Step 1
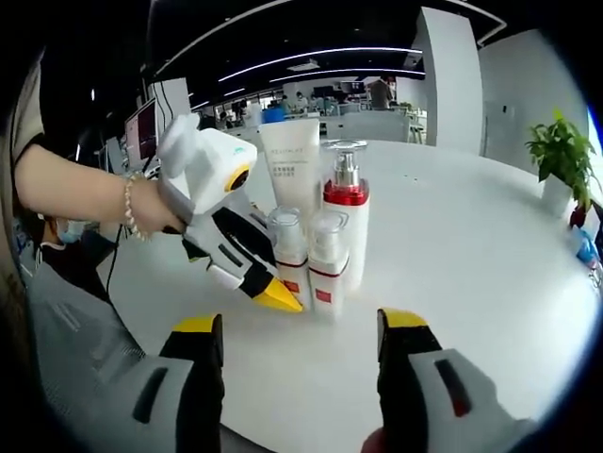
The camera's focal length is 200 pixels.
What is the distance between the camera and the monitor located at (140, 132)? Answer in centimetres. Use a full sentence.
The monitor located at (140, 132) lies at roughly 49 cm from the camera.
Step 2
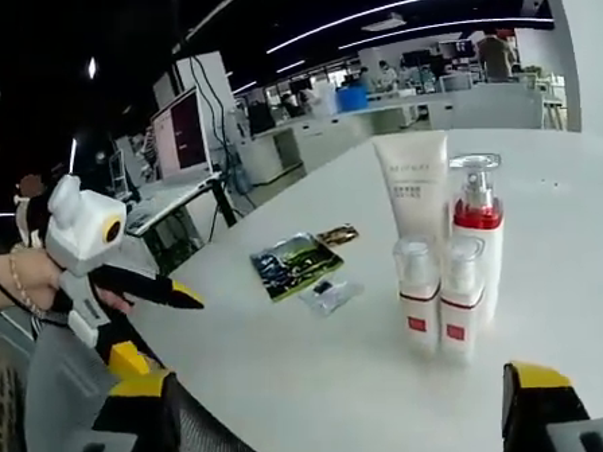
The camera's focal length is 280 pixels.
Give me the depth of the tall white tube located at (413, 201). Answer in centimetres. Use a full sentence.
The tall white tube located at (413, 201) is at a depth of 21 cm.
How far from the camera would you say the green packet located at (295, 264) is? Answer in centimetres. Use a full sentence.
The distance between the lens and the green packet located at (295, 264) is 44 cm.
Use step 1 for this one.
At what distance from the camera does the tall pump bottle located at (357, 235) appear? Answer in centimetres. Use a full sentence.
The depth of the tall pump bottle located at (357, 235) is 17 cm.
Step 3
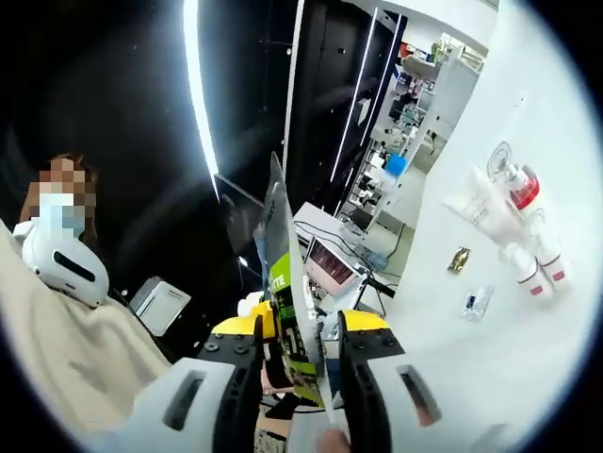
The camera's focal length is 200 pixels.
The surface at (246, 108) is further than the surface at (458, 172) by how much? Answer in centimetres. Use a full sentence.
Seen from the camera, the surface at (246, 108) lies further off than the surface at (458, 172) by about 151 cm.
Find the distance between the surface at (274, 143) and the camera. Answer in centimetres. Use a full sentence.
The camera sees the surface at (274, 143) at a depth of 282 cm.
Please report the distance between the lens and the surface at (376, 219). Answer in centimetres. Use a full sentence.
The scene depth at the surface at (376, 219) is 347 cm.
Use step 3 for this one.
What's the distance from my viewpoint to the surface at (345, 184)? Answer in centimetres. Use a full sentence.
The surface at (345, 184) sits 531 cm from the camera.
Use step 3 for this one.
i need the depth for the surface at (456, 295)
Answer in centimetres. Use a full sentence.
The camera sees the surface at (456, 295) at a depth of 28 cm.
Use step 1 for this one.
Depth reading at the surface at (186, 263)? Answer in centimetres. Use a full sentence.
The distance from the camera to the surface at (186, 263) is 30 cm.
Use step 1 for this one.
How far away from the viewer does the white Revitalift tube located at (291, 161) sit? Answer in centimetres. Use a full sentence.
From where the picture was taken, the white Revitalift tube located at (291, 161) is about 17 cm away.
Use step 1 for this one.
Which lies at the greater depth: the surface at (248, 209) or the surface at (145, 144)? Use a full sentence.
Between the surface at (145, 144) and the surface at (248, 209), the one that lies farther from the camera is the surface at (145, 144).
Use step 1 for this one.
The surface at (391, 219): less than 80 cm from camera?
yes
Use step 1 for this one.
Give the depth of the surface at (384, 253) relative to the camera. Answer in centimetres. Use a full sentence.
The photo places the surface at (384, 253) at a depth of 27 cm.
